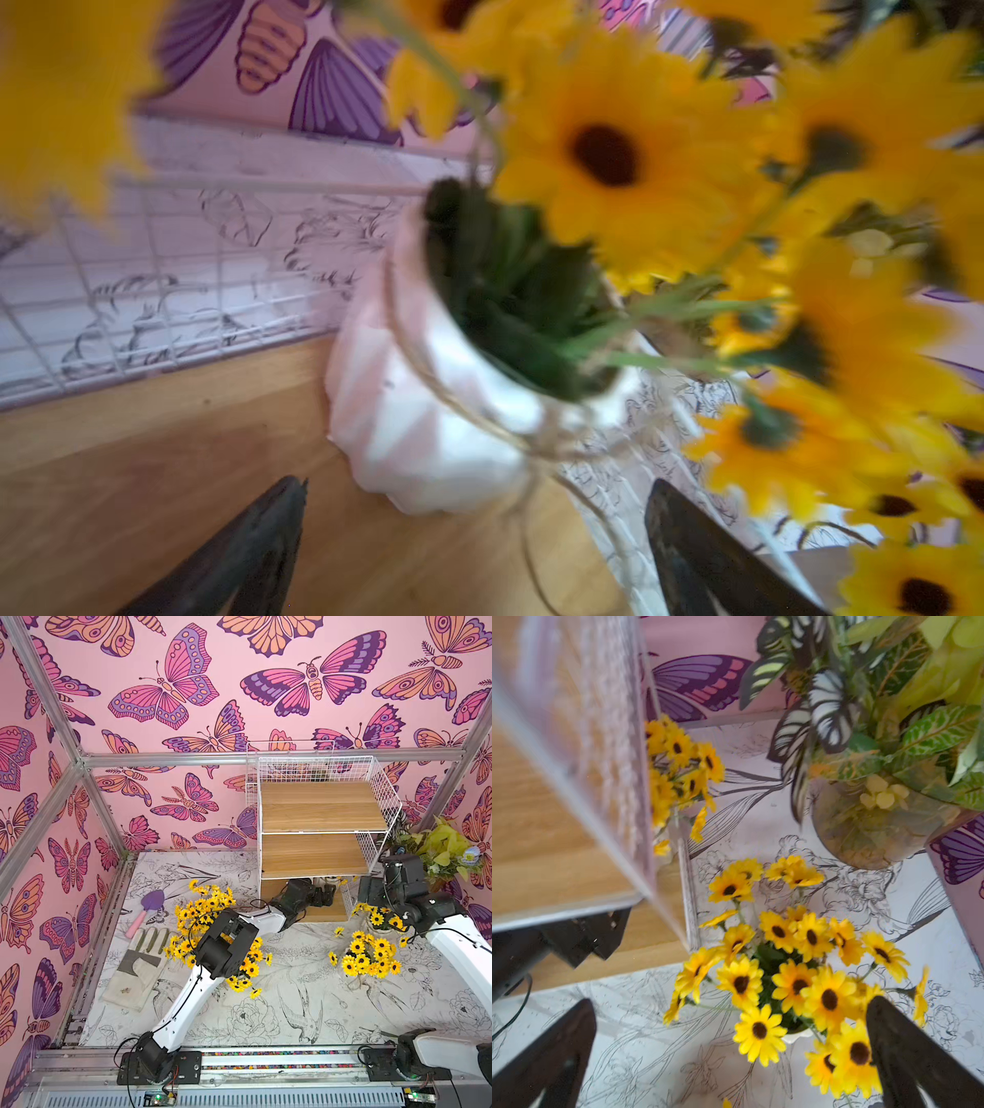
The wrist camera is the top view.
I want to know how far the bottom board near [159, 480] is from the camera.
A) 0.459 meters
B) 0.102 meters
C) 0.977 meters
D) 0.216 meters
B) 0.102 meters
How much left-right adjustment before the fingers are lined up with the bottom board near [159, 480]?
A) left: 0.094 meters
B) right: 0.094 meters
A) left: 0.094 meters
